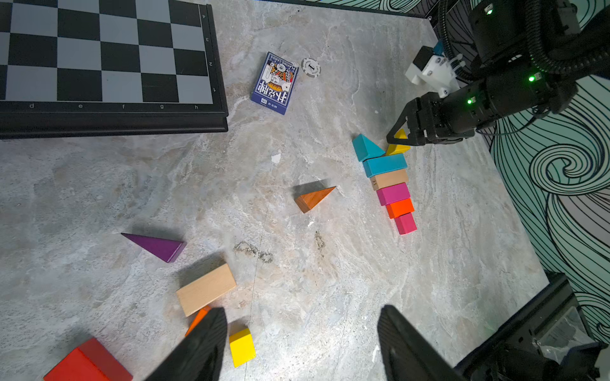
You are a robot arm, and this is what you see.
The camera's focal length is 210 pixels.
1. how far is the yellow cube off the gripper centerline, left or right? Answer in cm. Return JSON. Count right as positive.
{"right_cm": -6.7}
2. Is the brown-orange wedge @ (314, 197) left or right of the gripper, and by how much? Answer in cm. Return JSON. Count right as positive.
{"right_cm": 1.9}
3. Find the depth of the yellow cube. Answer in cm. Return JSON.
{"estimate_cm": 24.3}
4. how far forward must the claw go to be level with the beige block
Answer in cm. Return JSON.
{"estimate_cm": 10.8}
5. Please estimate how far the purple wedge @ (155, 245) lies ahead of the gripper tips along its pointing axis. Answer in cm. Return JSON.
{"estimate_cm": 12.5}
